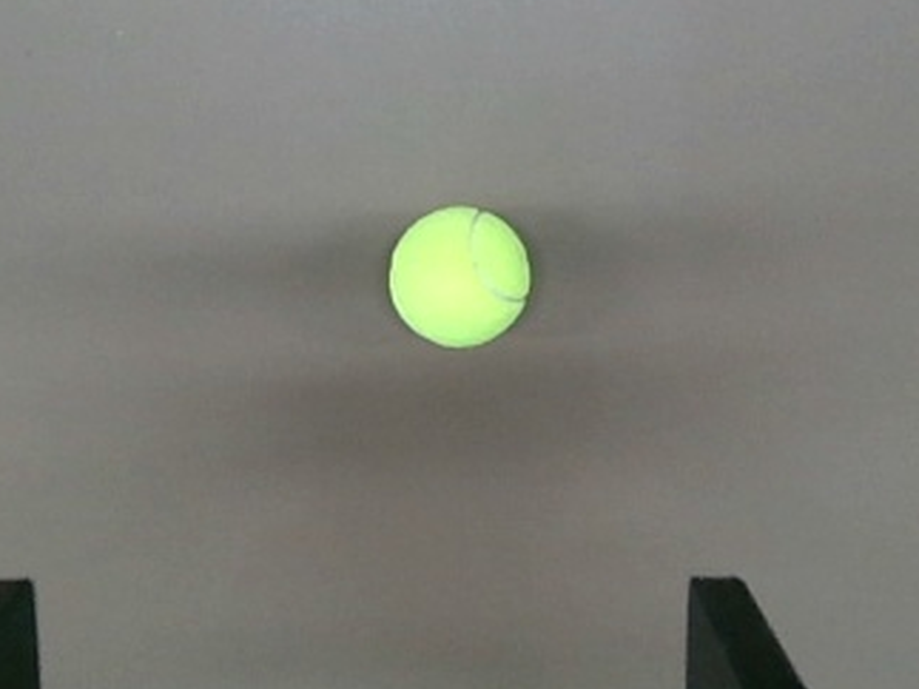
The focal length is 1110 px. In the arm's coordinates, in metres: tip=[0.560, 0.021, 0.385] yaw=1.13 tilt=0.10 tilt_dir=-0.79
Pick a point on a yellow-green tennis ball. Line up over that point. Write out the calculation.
Yellow-green tennis ball: at (462, 257)
Where the gripper would land: (441, 166)
Error right in the picture: about 0.010 m
Error up in the picture: about -0.033 m
Picture right, in the arm's axes = (cos(yaw), sin(yaw)) = (cos(1.13), sin(1.13)) = (0.427, 0.904)
Picture up, in the arm's axes = (-sin(yaw), cos(yaw)) = (-0.904, 0.427)
Move = error right * picture right + error up * picture up = 0.010 * (0.427, 0.904) + (-0.033) * (-0.904, 0.427) = (0.034, -0.005) m
Goal = tip + move = (0.560, 0.021) + (0.034, -0.005) = (0.594, 0.016) m
Distance to move = sqrt(0.034^2 + (-0.005)^2) = 0.034 m
Lined up already (within 0.02 m)? 0.034 >= 0.02, so no
